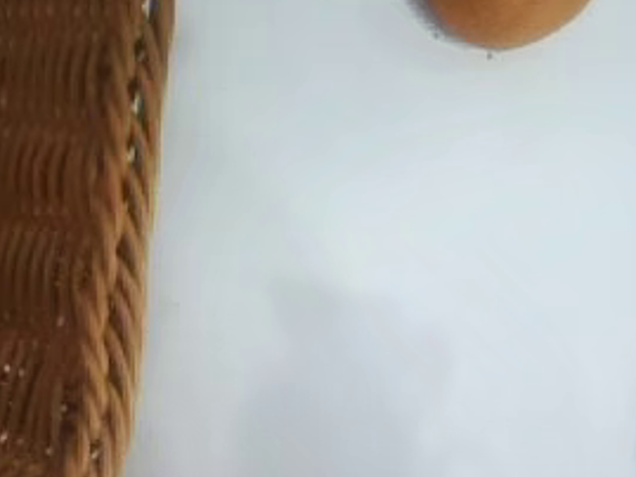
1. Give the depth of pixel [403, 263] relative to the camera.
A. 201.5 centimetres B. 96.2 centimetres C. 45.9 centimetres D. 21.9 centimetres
C
